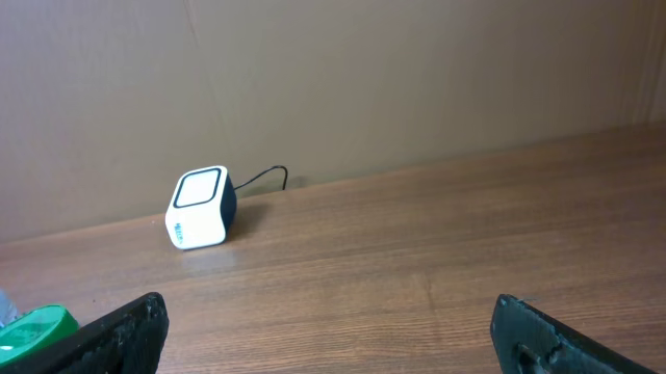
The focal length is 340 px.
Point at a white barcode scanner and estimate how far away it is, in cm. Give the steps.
Location: (202, 207)
Opposite edges: (166, 214), (236, 201)
Span in the image = sqrt((236 - 166)**2 + (214 - 201)**2) = 71 px
Actual span ~ 11.3 cm
Depth = focal length * actual span / span in the image = 340 * 11.3 / 71 = 54.1 cm
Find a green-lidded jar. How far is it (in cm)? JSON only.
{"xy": [47, 325], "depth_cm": 29.1}
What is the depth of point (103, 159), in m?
0.66
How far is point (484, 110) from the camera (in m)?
0.59
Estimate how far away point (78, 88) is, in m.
0.60
